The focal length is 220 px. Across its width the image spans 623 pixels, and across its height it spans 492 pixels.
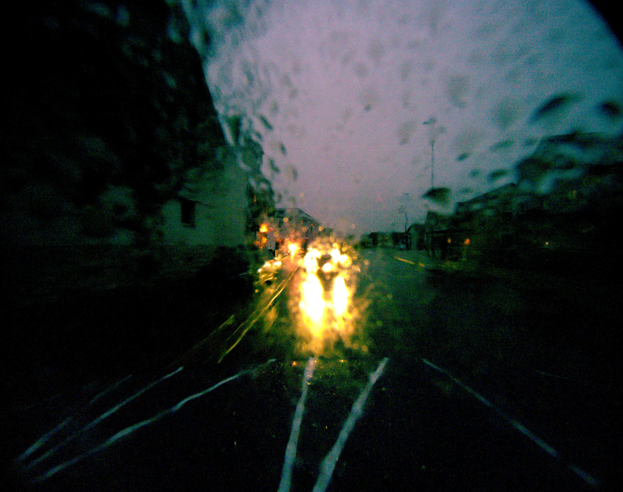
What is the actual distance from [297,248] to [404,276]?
96.7 ft

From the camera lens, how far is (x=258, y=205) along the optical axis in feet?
68.8

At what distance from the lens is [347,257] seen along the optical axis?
2136cm

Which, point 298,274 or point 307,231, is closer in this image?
point 298,274

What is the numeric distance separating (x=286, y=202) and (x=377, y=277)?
5950 mm

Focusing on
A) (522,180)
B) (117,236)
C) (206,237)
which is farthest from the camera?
(522,180)

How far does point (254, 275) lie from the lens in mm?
6693

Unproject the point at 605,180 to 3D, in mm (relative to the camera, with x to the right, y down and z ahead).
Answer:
(24997, -5841, 18677)

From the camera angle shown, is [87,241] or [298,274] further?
[298,274]

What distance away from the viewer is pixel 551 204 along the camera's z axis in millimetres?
22716

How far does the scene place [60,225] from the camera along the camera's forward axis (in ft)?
16.4

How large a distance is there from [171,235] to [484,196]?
188 ft

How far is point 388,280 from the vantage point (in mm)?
9623

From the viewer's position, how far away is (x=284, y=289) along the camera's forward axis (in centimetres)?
850

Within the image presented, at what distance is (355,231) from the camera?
2139cm

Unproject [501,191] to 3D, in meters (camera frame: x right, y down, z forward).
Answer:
(34.11, -10.25, 39.65)

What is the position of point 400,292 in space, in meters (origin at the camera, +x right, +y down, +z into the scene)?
(2.90, 1.46, 7.25)

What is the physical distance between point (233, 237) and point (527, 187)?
3382 centimetres

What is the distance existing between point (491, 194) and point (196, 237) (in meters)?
53.3

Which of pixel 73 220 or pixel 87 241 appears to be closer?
pixel 73 220

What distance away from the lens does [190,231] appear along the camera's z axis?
9580 millimetres

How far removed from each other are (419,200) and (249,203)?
12375mm

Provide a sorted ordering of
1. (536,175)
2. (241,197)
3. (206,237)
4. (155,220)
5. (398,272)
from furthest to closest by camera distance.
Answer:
1. (536,175)
2. (241,197)
3. (398,272)
4. (206,237)
5. (155,220)
